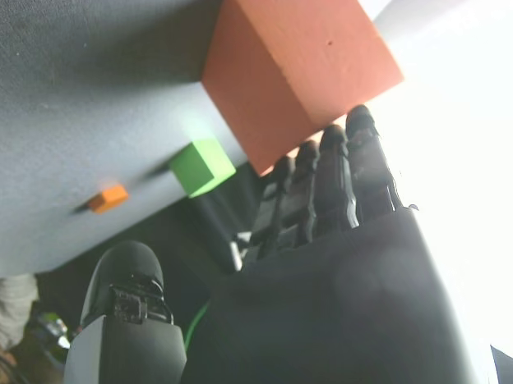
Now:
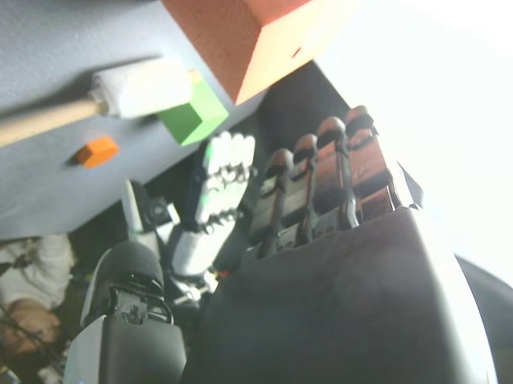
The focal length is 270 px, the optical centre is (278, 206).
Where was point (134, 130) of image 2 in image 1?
[144, 179]
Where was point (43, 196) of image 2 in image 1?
[44, 239]
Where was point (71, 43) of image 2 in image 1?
[123, 116]
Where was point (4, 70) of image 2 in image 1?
[62, 136]
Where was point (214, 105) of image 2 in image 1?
[224, 163]
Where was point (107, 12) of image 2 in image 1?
[158, 93]
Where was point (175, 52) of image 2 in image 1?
[200, 120]
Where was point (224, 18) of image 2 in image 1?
[269, 116]
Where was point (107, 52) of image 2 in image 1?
[147, 121]
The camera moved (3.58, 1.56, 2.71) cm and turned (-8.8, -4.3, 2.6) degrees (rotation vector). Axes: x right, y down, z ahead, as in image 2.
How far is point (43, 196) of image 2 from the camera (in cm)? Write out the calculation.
Match in image 1: (44, 239)
Lens distortion: small
Corrected for the turn = (44, 239) rotated by (8.8, 4.3, -2.6) degrees = (80, 206)
Shift in x = 80 - 43 = 37 px
Pixels from centre = 80 - 278 = -198 px
Depth = (focal length × move right - pixels from centre × move ahead) / shift = (270 × 3.58 - (-198) × 2.71) / 37 = (966.6 - (-536.58)) / 37 = 1503.18 / 37 = 40.6 cm
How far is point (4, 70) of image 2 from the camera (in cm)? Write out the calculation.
Match in image 1: (62, 136)
Lens distortion: too large to triangulate
Depth ≈ 18.0 cm
